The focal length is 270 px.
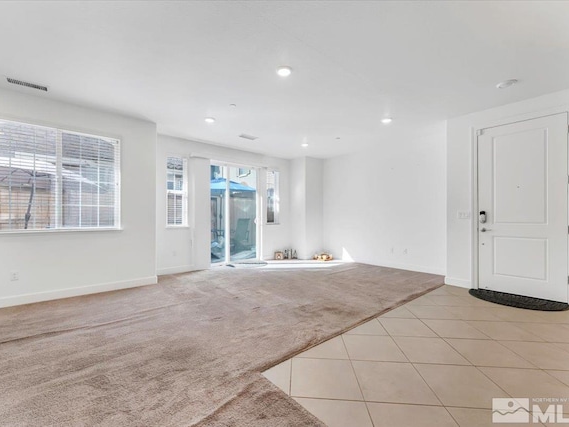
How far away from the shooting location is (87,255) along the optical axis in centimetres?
375

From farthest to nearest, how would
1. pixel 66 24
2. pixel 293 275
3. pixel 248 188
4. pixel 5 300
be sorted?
pixel 248 188 > pixel 293 275 > pixel 5 300 > pixel 66 24

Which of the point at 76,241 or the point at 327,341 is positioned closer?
the point at 327,341

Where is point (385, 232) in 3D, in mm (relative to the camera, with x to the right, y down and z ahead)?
(2237, 426, 6013)

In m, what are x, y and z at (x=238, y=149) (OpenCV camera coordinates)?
(-1.11, -1.52, 6.29)

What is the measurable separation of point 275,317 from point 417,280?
2954 mm

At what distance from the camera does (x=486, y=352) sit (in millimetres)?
2299

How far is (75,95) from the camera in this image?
335 centimetres

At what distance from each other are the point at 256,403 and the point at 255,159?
5.64 m

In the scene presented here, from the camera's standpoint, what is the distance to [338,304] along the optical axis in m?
3.46

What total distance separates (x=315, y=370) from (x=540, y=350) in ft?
6.46

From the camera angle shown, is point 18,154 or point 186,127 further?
point 186,127

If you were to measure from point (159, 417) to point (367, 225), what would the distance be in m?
5.61

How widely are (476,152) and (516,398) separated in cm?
350

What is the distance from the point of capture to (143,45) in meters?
2.37

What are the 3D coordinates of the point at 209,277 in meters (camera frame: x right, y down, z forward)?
(-1.40, 1.18, 4.87)

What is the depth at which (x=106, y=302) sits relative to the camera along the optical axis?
134 inches

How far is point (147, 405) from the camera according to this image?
5.26 feet

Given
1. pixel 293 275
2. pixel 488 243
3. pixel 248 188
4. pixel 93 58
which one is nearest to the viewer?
pixel 93 58

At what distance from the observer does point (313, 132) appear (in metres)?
5.01

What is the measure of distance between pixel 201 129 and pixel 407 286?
4402mm

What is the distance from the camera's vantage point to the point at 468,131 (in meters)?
4.21

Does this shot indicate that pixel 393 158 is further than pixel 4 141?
Yes
